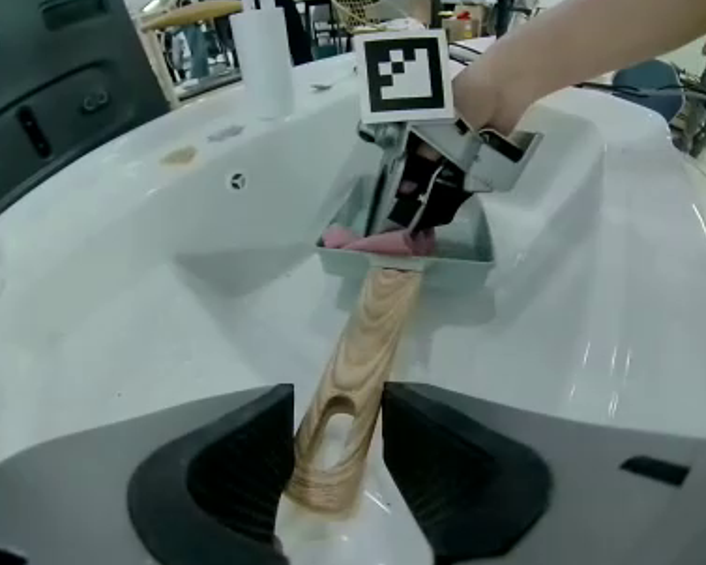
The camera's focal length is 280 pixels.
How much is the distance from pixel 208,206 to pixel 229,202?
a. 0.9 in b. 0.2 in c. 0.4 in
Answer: a.
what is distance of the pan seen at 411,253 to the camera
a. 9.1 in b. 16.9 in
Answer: a.
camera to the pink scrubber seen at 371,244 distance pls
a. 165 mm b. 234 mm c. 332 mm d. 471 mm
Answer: b.
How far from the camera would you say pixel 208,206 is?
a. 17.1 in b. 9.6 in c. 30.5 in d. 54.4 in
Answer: b.
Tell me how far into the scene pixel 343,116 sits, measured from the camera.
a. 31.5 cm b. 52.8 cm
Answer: a.
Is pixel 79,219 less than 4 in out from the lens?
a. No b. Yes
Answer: a.
